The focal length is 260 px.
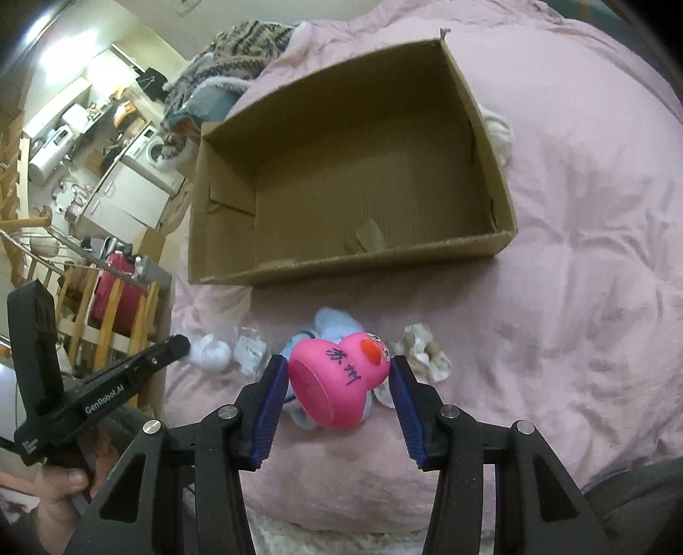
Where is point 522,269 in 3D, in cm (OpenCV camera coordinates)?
(14.4, -2.1, 17.1)

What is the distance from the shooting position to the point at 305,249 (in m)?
0.288

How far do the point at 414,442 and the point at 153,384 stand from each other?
164.2 centimetres

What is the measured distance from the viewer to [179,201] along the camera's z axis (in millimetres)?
2145

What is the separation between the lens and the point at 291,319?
0.262 m

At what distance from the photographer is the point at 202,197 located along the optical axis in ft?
0.817

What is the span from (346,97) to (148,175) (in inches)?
112.75

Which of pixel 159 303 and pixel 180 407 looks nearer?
pixel 180 407

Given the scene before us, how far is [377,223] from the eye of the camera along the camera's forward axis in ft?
0.830

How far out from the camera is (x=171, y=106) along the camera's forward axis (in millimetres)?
633

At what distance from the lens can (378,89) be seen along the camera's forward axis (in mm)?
197

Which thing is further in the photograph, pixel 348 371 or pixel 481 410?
pixel 481 410

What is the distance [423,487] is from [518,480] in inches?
4.66

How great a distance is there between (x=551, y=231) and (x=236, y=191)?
35.6 centimetres

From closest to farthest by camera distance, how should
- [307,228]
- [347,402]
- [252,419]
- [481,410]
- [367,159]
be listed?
[252,419]
[347,402]
[481,410]
[367,159]
[307,228]

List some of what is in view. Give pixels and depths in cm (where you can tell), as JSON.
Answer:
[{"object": "wooden rack", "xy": [86, 308]}, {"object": "pink rubber duck", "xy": [339, 379], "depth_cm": 9.6}]

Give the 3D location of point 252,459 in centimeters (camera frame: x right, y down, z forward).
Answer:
(-2.5, 4.6, 6.1)

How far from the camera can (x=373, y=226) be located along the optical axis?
246 mm
